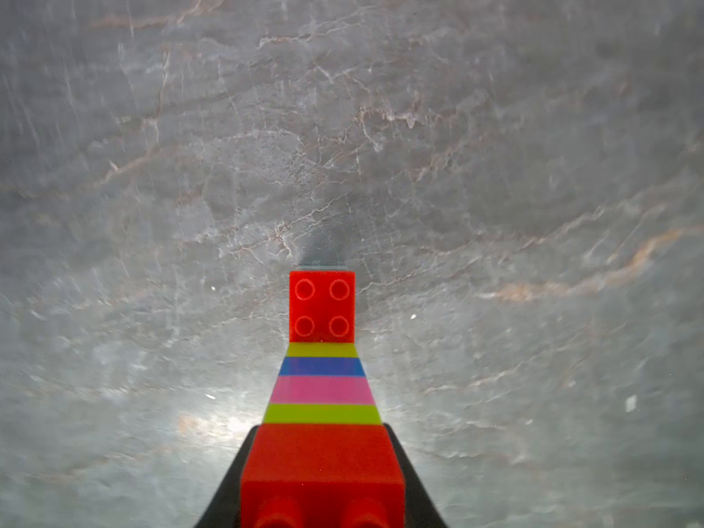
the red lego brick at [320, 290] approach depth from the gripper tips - 0.06 m
